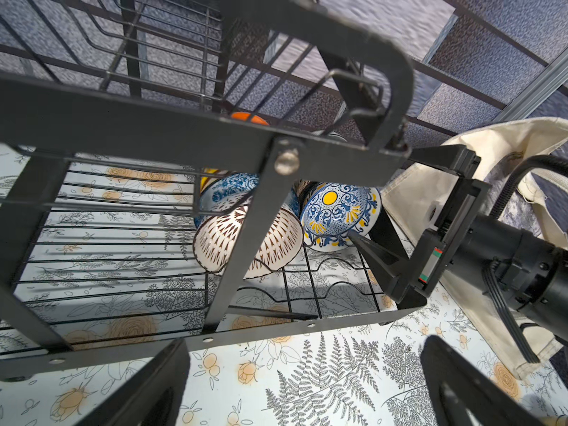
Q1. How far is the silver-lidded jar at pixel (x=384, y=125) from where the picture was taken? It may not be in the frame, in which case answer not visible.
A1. not visible

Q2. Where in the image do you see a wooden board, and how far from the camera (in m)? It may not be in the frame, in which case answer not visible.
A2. not visible

